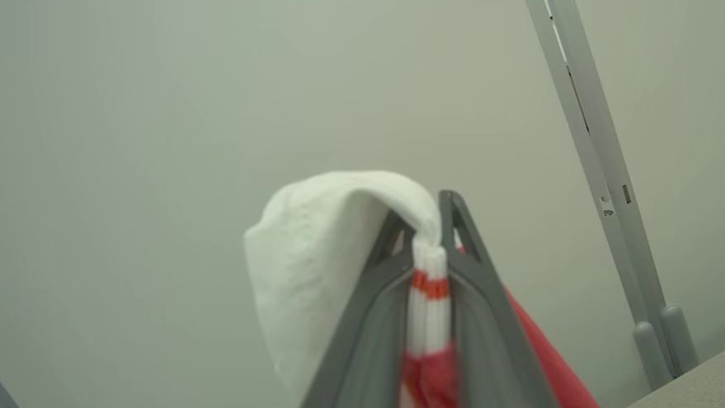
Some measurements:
What's the depth of point x=322, y=39 in this frame? Tell me briefly.
Estimated at 58.5 centimetres.
So how far away from us is point x=628, y=204 in this picture? Tell me briefly.
65.0 centimetres, roughly.
Between point x=661, y=11 and point x=663, y=314, which is nearer the lens? Answer in a sentence.
Point x=661, y=11 is nearer.
From this vantage point, how far off is point x=619, y=142? Answer in a sentence.
The camera is 62.7 centimetres from point x=619, y=142.
distance point x=628, y=204 and point x=322, y=39
Answer in a sentence.
That's roughly 57.7 centimetres.
